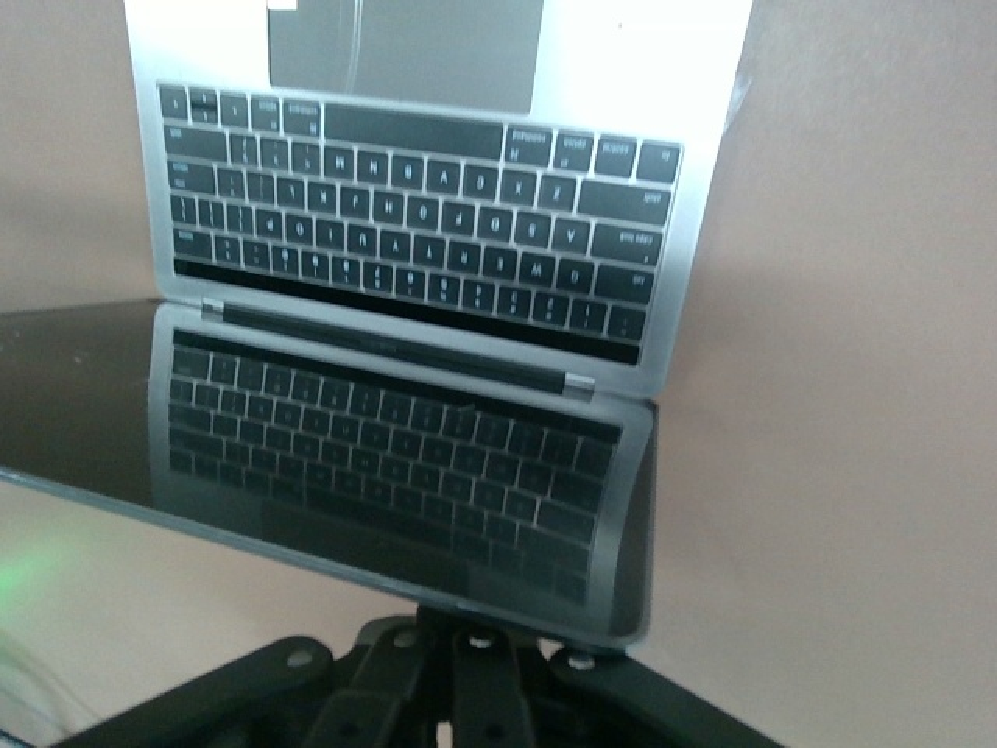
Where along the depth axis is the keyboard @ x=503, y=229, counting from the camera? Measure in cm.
29.0
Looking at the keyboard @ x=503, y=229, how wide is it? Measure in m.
0.099
